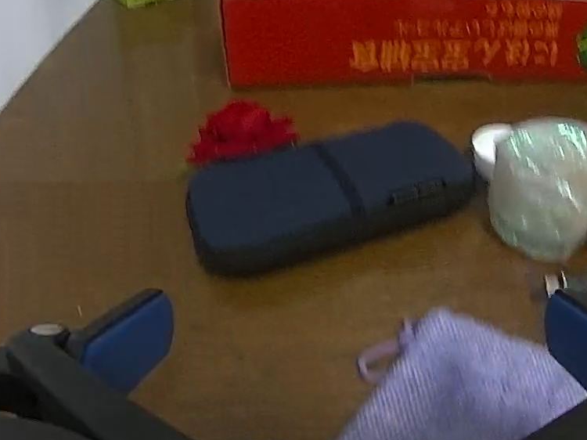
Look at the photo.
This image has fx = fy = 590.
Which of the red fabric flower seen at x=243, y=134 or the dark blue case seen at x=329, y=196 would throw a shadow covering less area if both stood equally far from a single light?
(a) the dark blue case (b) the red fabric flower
b
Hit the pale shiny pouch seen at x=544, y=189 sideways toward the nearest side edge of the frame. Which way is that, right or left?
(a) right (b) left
a
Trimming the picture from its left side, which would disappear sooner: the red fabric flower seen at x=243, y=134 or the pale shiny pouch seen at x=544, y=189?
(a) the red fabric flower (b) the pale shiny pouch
a
